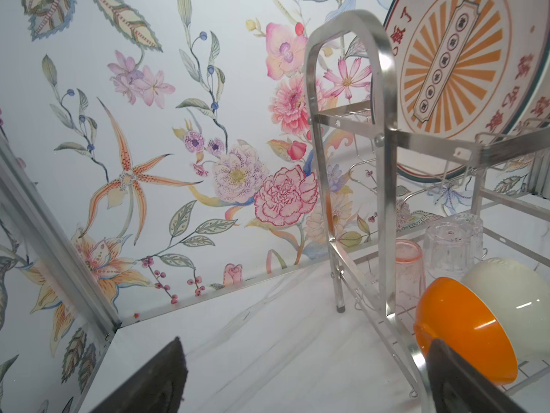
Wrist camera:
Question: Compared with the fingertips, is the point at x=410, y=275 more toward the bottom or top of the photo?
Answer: Top.

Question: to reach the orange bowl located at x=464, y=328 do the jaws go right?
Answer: Yes.

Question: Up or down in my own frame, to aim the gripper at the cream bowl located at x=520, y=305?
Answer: Down.

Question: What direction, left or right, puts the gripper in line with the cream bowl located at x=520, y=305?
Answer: Right.

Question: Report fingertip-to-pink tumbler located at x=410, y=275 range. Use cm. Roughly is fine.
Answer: 32 centimeters.

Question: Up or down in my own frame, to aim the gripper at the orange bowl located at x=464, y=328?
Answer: Down.

